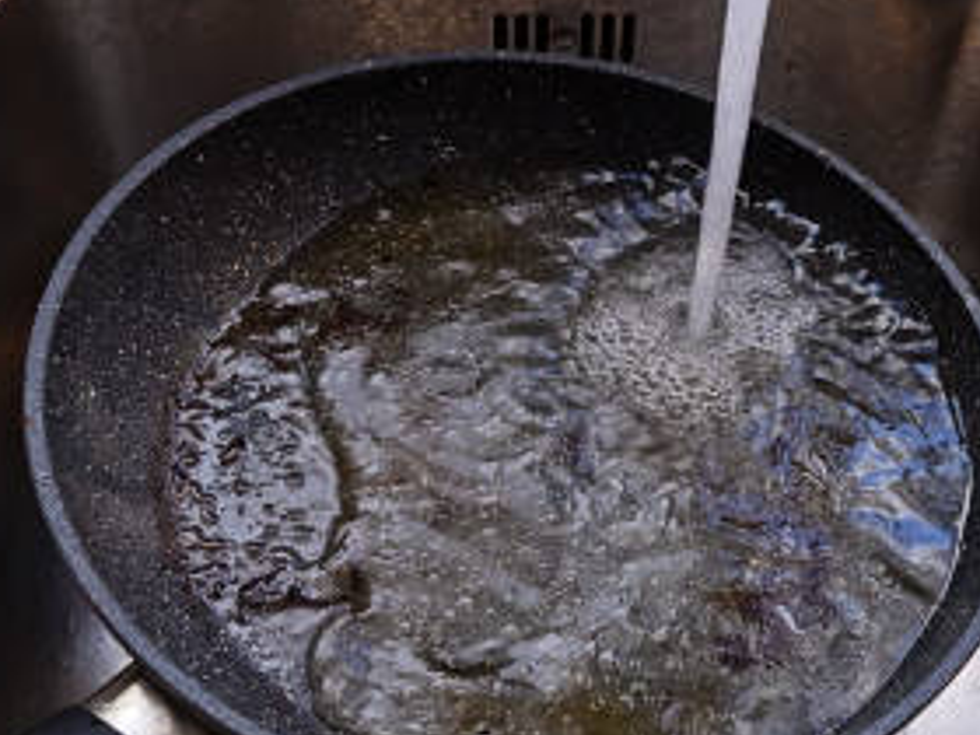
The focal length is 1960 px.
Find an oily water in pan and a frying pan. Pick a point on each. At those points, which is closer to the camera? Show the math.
Oily water in pan: at (568, 481), depth ≈ 61.4 cm
Frying pan: at (145, 593), depth ≈ 55.6 cm
Compare the depths: 55.6 < 61.4
Answer: frying pan
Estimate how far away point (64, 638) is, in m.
0.71
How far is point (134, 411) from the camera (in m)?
0.61
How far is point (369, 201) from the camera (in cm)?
67.9
